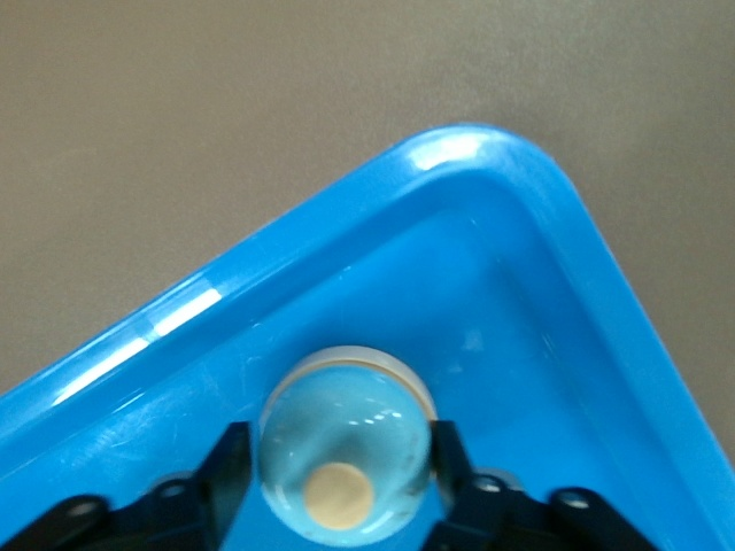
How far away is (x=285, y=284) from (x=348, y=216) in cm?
3.3

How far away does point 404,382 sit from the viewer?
0.148 m

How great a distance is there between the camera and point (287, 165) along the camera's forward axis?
0.163 m

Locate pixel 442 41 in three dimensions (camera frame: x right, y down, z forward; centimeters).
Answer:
(2.6, -8.3, 15.6)

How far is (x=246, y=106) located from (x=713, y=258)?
17.9cm

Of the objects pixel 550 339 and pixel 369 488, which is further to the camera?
pixel 550 339

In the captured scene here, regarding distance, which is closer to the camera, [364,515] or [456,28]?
[364,515]

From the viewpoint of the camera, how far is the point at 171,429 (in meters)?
0.172

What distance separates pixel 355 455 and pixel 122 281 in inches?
4.42

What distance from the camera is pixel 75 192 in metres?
0.167

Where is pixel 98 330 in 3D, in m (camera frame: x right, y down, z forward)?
(-0.106, 0.021, 0.173)

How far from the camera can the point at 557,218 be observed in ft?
0.428

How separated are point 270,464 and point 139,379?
0.194 feet

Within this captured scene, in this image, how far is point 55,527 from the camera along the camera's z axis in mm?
97

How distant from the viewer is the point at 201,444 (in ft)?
0.567

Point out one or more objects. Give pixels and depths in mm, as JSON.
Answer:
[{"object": "bell", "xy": [345, 460], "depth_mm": 128}]

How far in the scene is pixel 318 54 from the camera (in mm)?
158
